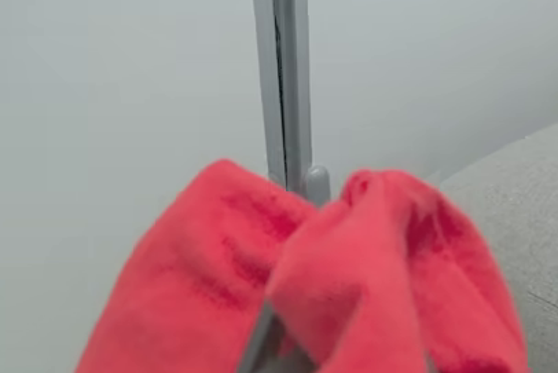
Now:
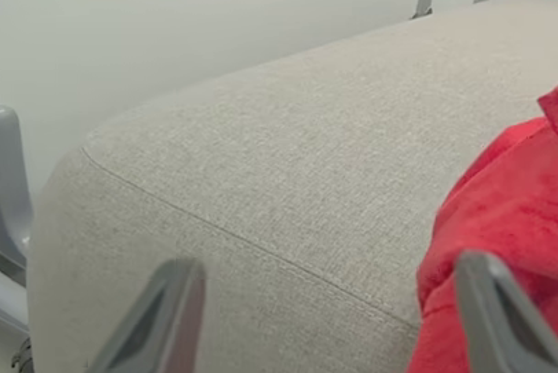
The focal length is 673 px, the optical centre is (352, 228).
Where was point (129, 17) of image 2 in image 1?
[418, 79]
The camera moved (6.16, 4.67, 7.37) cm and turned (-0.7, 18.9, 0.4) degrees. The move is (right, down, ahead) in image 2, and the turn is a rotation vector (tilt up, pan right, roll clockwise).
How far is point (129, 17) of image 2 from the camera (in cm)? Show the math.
Same point in image 1: (418, 79)
Lens distortion: small
Without the rotation = (418, 79) rotated by (0.7, -18.9, -0.4) degrees = (192, 67)
Disparity in x = 192 - 129 = 63 px
Pixels from centre = 192 - 352 = -160 px
Depth = (focal length * move right - pixels from centre * move ahead) / disparity = (673 * 6.16 - (-160) * 7.37) / 63 = (4145.68 - (-1179.2)) / 63 = 5324.88 / 63 = 84.5 cm
